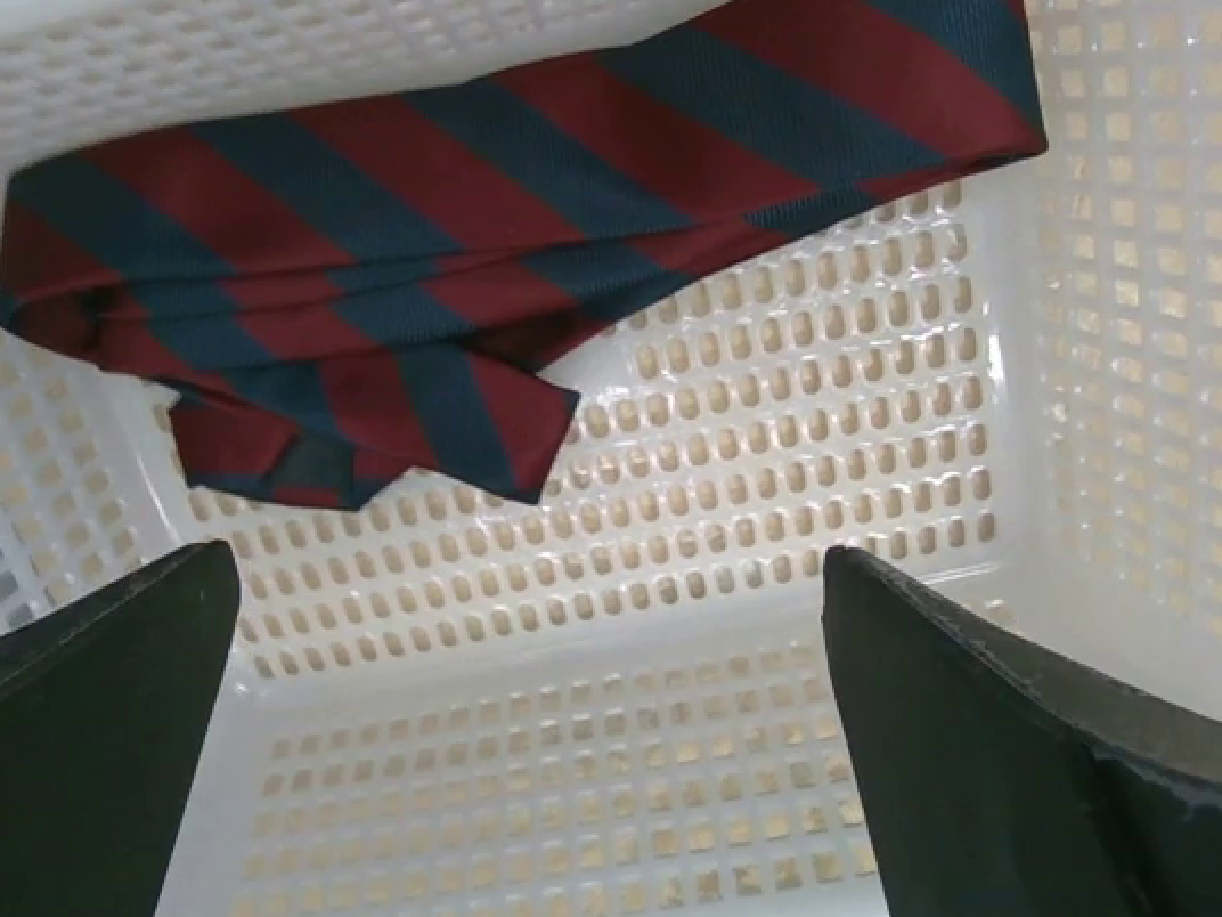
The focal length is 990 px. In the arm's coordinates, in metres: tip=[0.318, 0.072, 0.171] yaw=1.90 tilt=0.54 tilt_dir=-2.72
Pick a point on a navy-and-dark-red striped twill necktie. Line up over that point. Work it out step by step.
Navy-and-dark-red striped twill necktie: at (336, 265)
Where the gripper would land: (572, 339)
Gap right in the picture ≈ -0.061 m
Gap up in the picture ≈ 0.024 m
Picture right, in the arm's axes = (cos(yaw), sin(yaw)) = (cos(1.90), sin(1.90)) = (-0.323, 0.946)
Picture up, in the arm's axes = (-sin(yaw), cos(yaw)) = (-0.946, -0.323)
Move = gap right × picture right + gap up × picture up = -0.061 × (-0.323, 0.946) + 0.024 × (-0.946, -0.323) = (-0.003, -0.065) m
Target = tip + move = (0.318, 0.072) + (-0.003, -0.065) = (0.315, 0.007) m
Length of the move = √((-0.003)² + (-0.065)²) = 0.065 m
Lined up before moving (within 0.02 m)? 0.065 ≥ 0.02, so no
